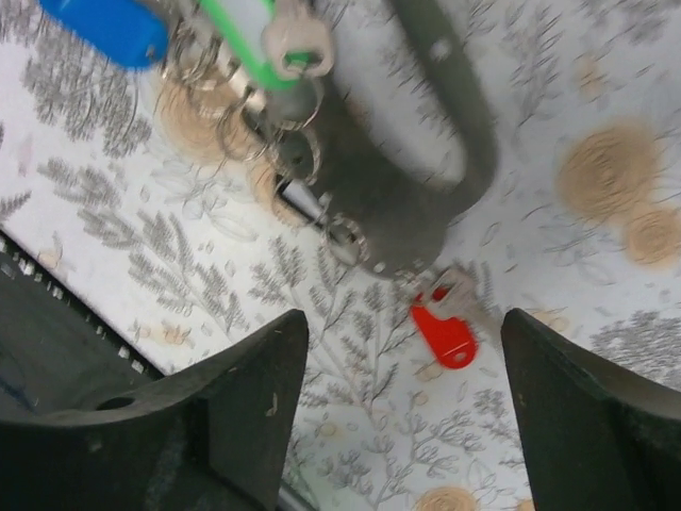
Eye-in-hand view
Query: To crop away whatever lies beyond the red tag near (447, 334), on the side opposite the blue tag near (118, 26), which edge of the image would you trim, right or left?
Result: right
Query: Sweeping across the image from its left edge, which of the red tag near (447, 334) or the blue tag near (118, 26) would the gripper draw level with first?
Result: the blue tag
